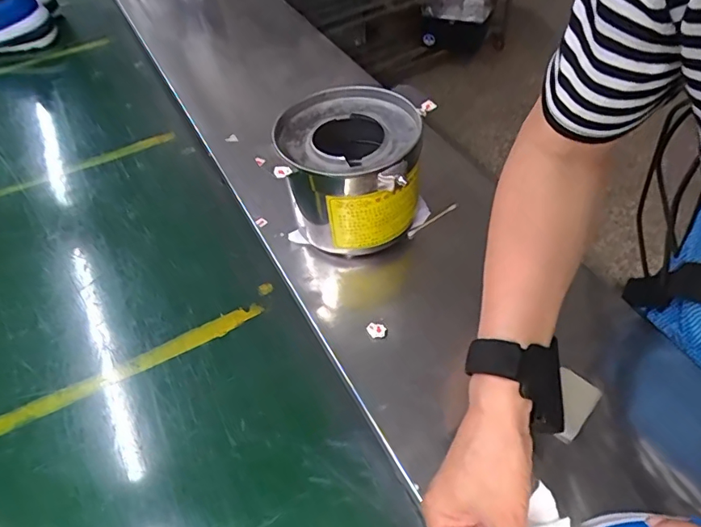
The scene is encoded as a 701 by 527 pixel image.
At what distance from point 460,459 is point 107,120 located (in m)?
0.692

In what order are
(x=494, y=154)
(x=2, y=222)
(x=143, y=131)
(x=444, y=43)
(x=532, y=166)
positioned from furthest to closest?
(x=444, y=43), (x=494, y=154), (x=143, y=131), (x=2, y=222), (x=532, y=166)

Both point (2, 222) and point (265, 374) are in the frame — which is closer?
point (265, 374)

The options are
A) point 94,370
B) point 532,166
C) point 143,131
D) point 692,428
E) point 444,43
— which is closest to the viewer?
point 532,166

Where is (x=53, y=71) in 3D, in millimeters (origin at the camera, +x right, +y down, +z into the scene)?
(-503, -325, 837)

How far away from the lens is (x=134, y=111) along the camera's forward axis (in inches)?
30.88

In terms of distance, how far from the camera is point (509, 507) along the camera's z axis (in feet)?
0.953

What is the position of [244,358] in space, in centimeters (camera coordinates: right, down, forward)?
(-10.3, 9.2, 47.9)

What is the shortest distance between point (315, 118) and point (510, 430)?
0.353 meters

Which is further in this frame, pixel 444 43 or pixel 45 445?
pixel 444 43

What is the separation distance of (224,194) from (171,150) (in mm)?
115

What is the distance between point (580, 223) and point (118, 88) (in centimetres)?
74.9

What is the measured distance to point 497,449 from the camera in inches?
11.78

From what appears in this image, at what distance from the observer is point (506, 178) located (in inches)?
13.77

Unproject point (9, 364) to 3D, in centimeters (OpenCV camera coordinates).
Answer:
(-33.3, 9.8, 48.3)

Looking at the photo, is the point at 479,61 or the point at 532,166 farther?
the point at 479,61

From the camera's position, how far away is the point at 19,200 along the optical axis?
2.101 ft

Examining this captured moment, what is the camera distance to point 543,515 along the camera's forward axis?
311 mm

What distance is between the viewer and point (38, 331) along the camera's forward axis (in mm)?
506

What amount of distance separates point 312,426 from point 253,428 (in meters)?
0.053

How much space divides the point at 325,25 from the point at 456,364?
1415 mm

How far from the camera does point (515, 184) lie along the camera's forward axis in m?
0.341

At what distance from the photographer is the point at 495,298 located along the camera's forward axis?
0.332 m
